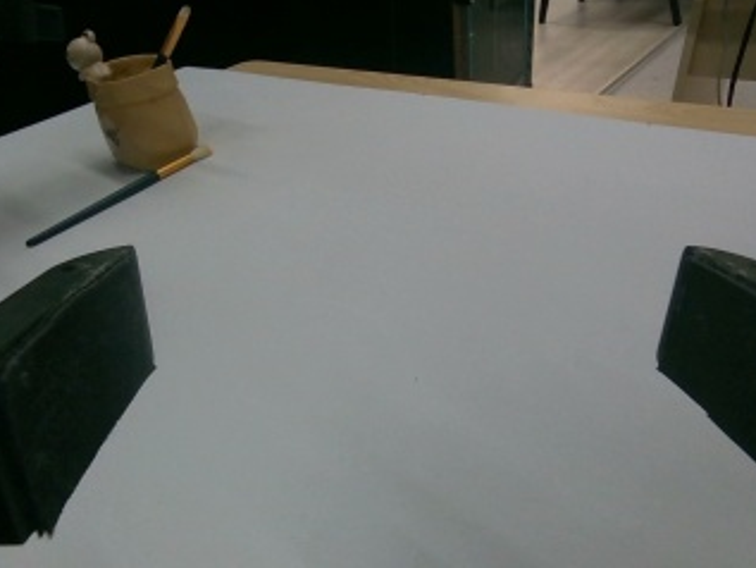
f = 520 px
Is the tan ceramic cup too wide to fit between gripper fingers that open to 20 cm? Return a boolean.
false
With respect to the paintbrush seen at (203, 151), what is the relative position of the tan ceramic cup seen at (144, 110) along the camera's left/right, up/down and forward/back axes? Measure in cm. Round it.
4 cm to the left / 2 cm up / 4 cm back
